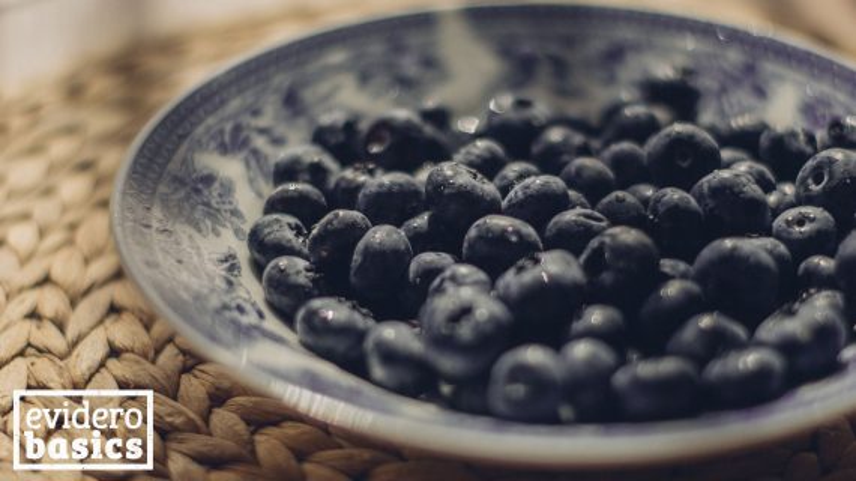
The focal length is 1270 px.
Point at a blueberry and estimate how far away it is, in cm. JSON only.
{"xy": [464, 332], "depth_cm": 19.2}
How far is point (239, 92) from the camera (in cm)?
25.5
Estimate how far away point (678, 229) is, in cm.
21.5
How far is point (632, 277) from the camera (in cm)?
20.3
